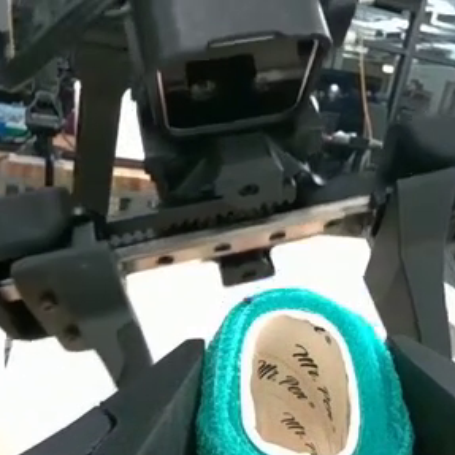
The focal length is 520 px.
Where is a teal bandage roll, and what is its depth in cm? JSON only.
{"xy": [303, 427], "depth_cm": 11.6}
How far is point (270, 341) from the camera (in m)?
0.109
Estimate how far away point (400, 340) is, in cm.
10.3
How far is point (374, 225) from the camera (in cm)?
18.5
